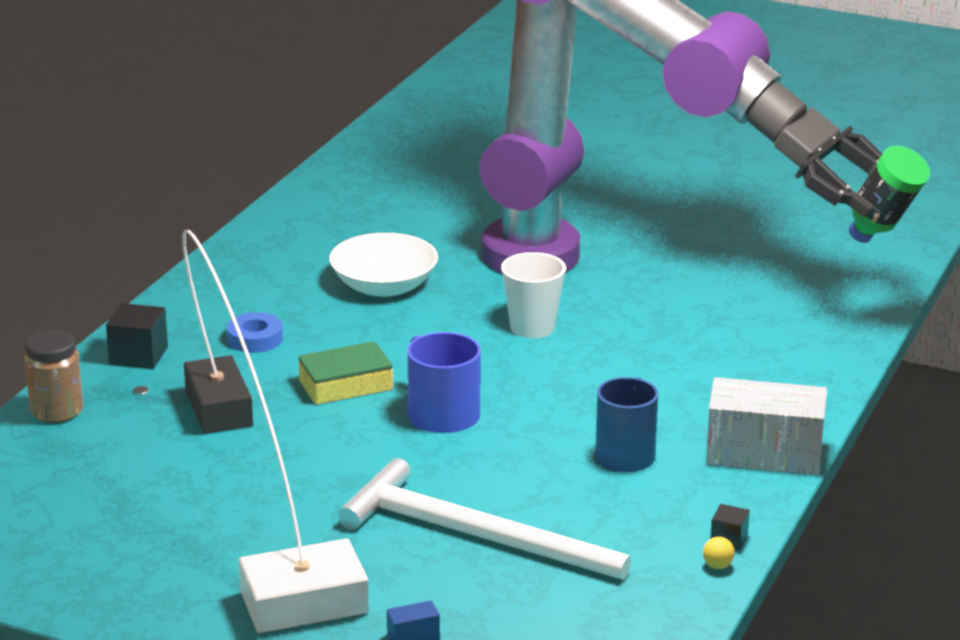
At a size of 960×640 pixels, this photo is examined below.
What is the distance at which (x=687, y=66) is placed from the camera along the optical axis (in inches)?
107.75

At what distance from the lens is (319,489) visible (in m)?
2.50

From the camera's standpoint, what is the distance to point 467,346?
263.2 centimetres

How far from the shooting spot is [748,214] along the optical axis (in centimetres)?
310.7

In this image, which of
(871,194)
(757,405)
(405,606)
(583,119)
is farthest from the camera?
(583,119)

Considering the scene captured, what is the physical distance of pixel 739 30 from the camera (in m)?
2.76

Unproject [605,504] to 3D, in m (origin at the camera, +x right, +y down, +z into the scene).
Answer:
(0.135, 0.198, 2.477)

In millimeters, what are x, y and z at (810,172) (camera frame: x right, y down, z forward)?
(386, -172, 2692)

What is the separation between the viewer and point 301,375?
2693mm

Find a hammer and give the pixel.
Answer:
(474, 523)

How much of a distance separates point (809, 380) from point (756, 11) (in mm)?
1214

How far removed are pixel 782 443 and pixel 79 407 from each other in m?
0.80

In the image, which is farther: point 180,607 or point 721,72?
point 721,72

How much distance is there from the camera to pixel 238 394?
8.526 feet

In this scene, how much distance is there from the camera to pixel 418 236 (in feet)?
9.99

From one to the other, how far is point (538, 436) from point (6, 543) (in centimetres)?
60.1

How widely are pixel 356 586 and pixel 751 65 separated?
85.3cm

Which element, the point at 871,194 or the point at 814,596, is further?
the point at 814,596
